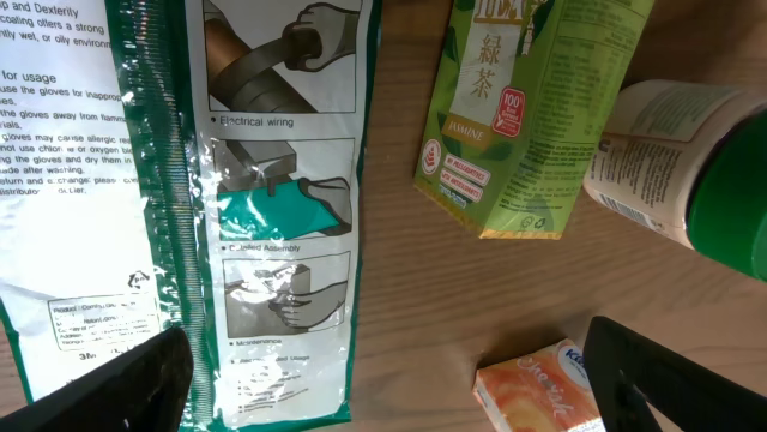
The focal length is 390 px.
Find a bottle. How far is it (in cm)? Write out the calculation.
Location: (671, 156)
Edge pixels: (671, 239), (732, 86)
Size in pixels = √((732 - 671)² + (239 - 86)²) = 165 px
Real size ≈ 6.4 cm
Depth = focal length · real size / size in pixels = 390 · 6.4 / 165 = 15.1 cm
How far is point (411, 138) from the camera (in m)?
0.169
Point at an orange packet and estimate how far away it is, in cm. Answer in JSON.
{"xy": [541, 390], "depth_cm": 23.3}
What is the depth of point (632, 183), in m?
0.168
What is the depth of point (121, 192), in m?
0.131
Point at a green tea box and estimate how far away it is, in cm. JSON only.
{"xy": [526, 108], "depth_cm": 12.0}
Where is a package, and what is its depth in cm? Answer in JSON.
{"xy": [180, 180], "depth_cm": 13.3}
